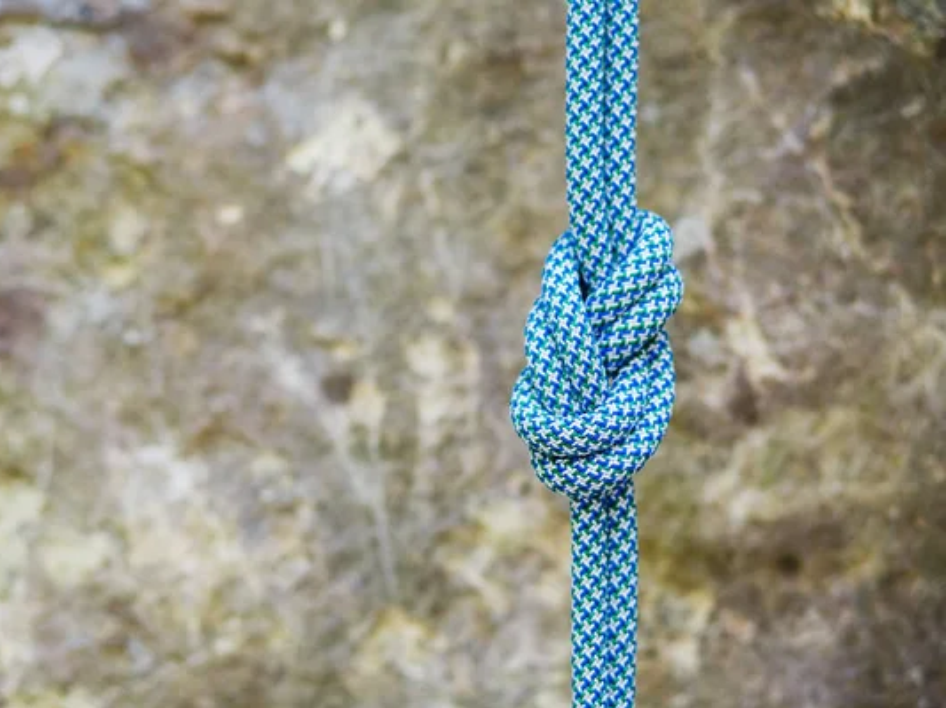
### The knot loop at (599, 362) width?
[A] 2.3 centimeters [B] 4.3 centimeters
B

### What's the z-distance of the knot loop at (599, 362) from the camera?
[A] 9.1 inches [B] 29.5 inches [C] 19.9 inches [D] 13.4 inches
C

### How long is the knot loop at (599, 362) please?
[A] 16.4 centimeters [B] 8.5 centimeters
B

